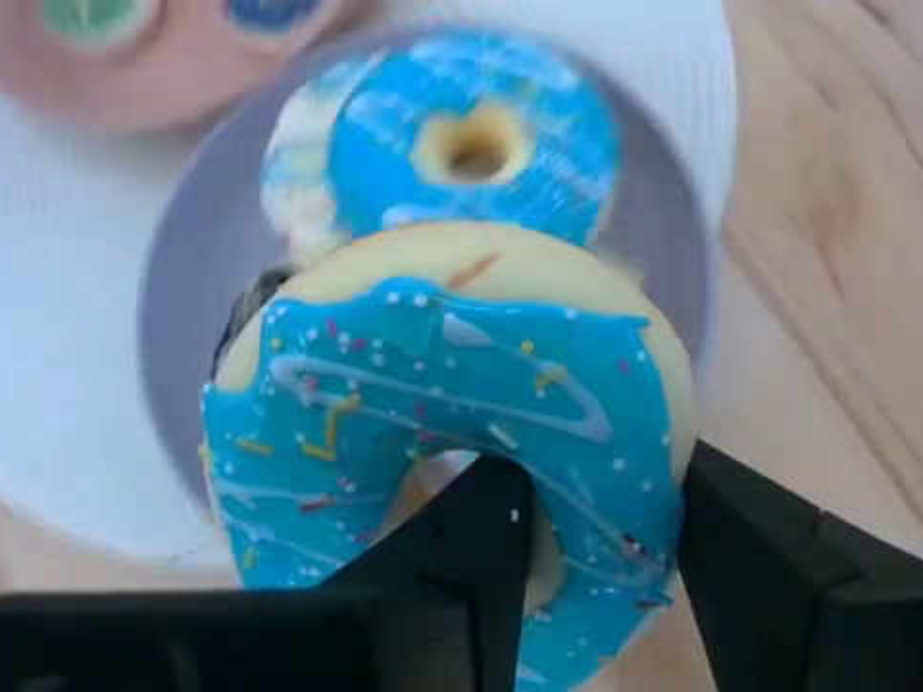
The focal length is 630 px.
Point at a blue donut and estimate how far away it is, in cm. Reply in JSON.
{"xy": [393, 106], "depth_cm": 17.5}
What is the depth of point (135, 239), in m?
0.255
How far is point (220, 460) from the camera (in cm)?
9.1
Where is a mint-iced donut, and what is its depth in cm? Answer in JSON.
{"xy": [462, 337], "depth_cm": 7.9}
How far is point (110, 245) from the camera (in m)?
0.255
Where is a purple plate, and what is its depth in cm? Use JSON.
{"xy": [218, 247], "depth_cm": 23.5}
